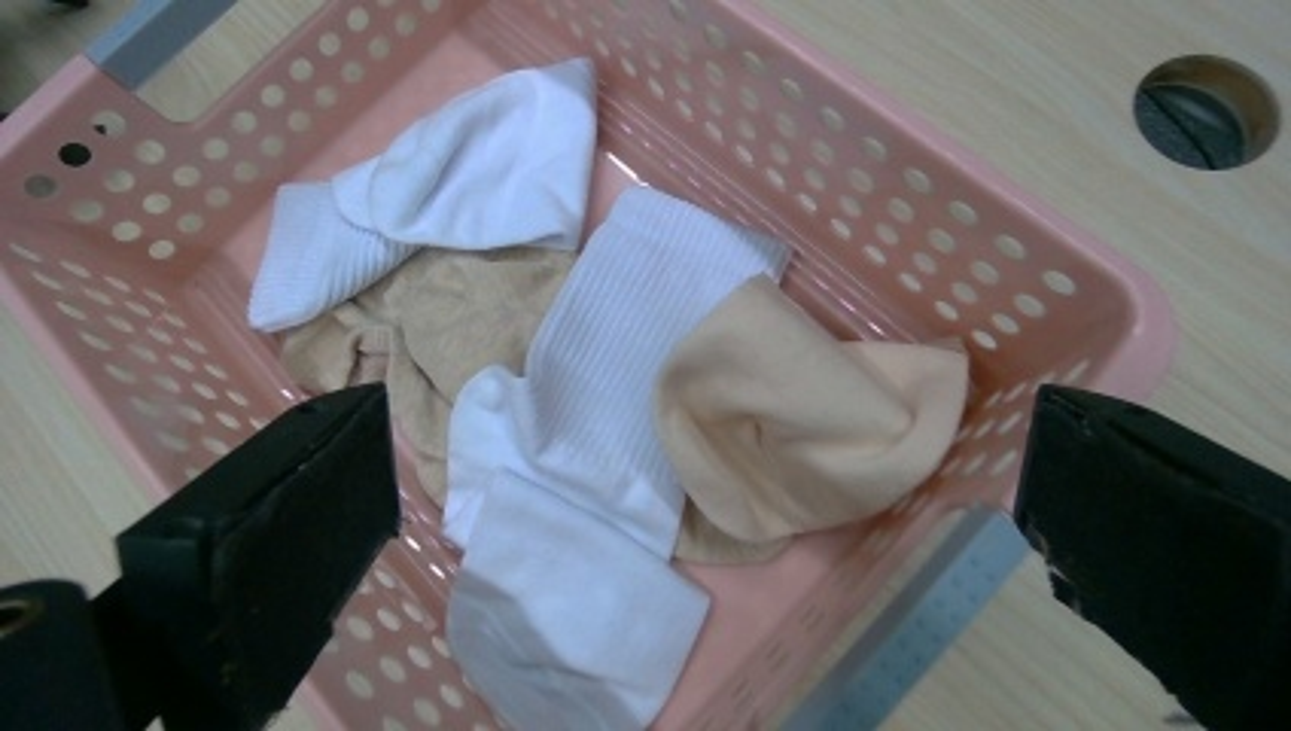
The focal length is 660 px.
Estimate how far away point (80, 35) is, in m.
0.331
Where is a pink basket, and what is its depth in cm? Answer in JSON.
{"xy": [939, 257], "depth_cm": 19.9}
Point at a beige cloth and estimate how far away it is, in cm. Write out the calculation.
Pixel: (805, 418)
Endpoints: (658, 392), (911, 488)
Apparent span = √((911 − 658)² + (488 − 392)²) = 271 px
True span ≈ 7.5 cm
Distance from the camera = focal length × true span / apparent span = 660 × 7.5 / 271 = 18.3 cm
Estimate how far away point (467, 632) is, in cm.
21.9
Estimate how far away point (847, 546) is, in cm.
21.8
